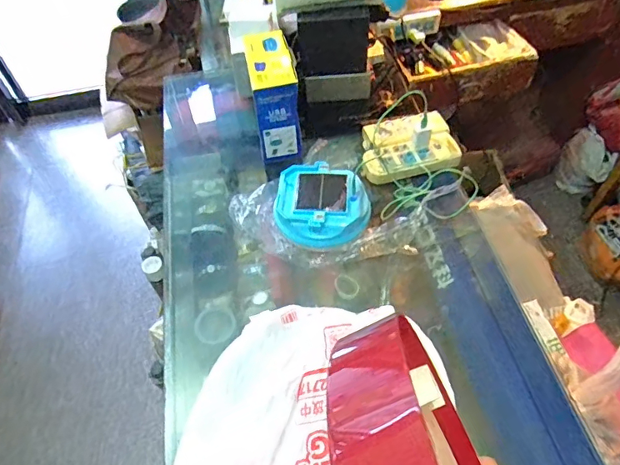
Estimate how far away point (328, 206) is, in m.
0.844
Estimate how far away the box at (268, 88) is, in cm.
99.5
